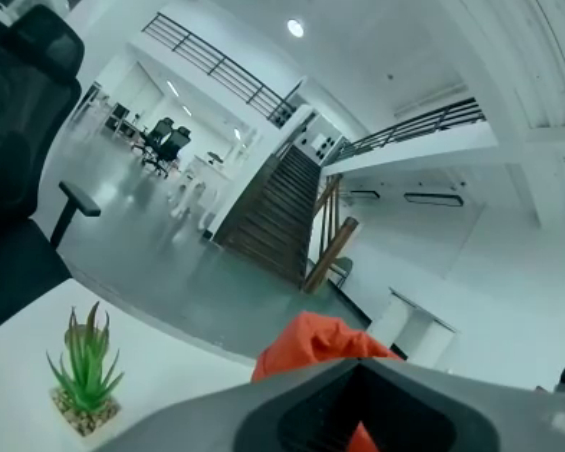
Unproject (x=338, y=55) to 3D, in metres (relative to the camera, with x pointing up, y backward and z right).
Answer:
(3.967, -4.282, 0.995)

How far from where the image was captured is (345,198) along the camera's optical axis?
5.019 metres

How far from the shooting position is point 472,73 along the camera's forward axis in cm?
96.5

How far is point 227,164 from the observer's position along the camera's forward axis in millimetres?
3136

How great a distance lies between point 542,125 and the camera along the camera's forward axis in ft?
2.836

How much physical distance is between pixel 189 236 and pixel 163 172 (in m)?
2.323

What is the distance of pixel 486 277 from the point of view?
65.69 inches

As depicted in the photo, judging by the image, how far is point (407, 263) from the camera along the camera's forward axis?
2846 millimetres

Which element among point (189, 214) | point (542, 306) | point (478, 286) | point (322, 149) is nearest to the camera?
point (542, 306)

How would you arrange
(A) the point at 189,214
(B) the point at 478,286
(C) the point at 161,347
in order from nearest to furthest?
(C) the point at 161,347, (B) the point at 478,286, (A) the point at 189,214

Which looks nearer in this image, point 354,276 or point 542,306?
point 542,306

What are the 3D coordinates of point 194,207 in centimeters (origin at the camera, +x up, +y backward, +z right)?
(27.2, -319.4, -124.8)

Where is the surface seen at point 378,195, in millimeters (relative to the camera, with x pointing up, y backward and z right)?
(639, -3993, 1862)

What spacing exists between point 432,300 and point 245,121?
523.9cm

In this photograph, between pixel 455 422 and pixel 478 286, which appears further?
pixel 478 286

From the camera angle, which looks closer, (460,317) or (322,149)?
(460,317)

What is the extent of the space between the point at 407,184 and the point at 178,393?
386.7 cm

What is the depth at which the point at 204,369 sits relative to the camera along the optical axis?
0.295 metres

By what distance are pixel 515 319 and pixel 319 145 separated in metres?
5.846

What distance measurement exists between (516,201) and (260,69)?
6023 millimetres

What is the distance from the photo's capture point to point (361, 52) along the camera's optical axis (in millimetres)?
3889

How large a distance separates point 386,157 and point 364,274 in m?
2.042

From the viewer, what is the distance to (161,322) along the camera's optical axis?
1.095 m
